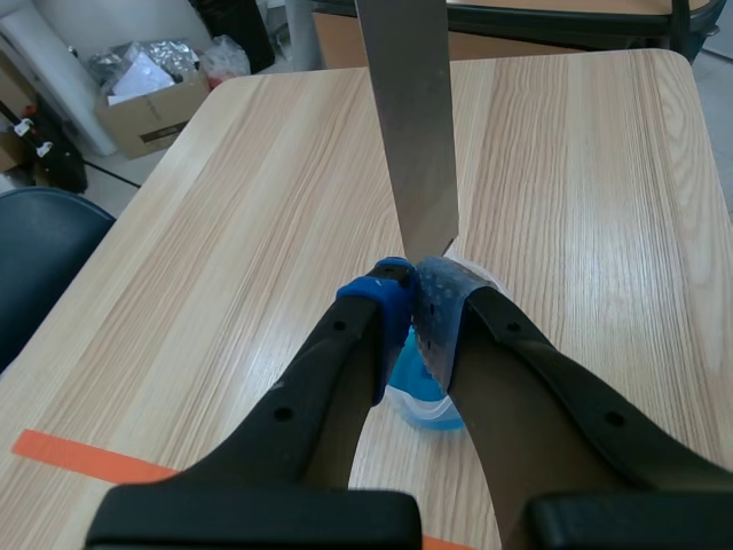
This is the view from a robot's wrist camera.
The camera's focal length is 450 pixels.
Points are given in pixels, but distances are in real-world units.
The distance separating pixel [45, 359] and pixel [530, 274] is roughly 444 mm.
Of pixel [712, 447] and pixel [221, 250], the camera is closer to pixel [712, 447].
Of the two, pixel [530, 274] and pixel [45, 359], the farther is pixel [45, 359].
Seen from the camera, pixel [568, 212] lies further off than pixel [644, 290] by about 57 mm.
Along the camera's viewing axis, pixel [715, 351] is 295 mm out.
